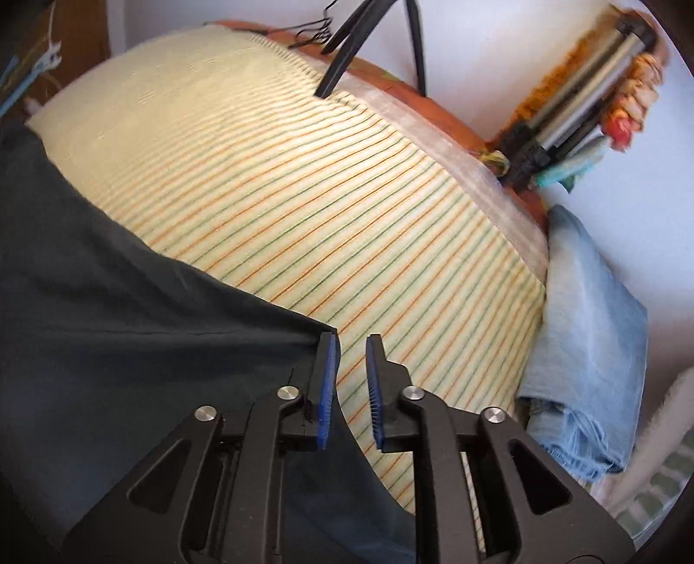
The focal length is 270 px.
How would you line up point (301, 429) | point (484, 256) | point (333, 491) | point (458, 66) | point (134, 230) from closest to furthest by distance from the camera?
1. point (301, 429)
2. point (333, 491)
3. point (134, 230)
4. point (484, 256)
5. point (458, 66)

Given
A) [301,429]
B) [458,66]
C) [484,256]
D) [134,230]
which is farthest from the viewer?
[458,66]

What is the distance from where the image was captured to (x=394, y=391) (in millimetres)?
80

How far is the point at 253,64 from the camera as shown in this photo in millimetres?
229

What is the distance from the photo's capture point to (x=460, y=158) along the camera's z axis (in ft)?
0.795

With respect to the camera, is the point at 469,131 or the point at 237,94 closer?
the point at 237,94

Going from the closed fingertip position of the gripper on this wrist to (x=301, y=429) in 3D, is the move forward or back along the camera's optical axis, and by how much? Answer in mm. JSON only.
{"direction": "back", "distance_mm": 65}

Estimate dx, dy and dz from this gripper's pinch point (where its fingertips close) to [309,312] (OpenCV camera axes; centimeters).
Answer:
(-2.2, -1.5, 1.5)

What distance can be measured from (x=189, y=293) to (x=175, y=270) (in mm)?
16

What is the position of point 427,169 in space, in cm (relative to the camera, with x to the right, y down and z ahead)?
(7.1, -9.3, 21.6)

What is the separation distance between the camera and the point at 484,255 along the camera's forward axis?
0.637 feet

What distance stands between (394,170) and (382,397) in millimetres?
178

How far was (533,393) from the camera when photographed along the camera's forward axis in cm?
13.6

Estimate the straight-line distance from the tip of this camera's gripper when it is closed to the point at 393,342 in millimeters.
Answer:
32

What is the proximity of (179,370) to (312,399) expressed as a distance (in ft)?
0.281

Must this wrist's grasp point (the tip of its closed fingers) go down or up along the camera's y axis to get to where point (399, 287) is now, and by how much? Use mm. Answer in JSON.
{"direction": "up", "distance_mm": 28}

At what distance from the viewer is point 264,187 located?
0.167 m

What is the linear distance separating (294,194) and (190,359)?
4.78 inches

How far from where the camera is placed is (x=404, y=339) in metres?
0.151

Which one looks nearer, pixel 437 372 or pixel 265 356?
pixel 265 356

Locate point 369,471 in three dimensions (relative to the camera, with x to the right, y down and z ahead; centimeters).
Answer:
(1.2, 10.5, 11.3)

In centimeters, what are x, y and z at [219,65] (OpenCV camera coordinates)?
(-15.6, -25.3, 21.9)

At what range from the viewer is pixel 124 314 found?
4.25 inches

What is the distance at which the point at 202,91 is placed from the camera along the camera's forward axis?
0.193 metres

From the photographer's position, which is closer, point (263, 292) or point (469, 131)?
point (263, 292)

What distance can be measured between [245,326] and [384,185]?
0.140m

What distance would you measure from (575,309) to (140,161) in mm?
380
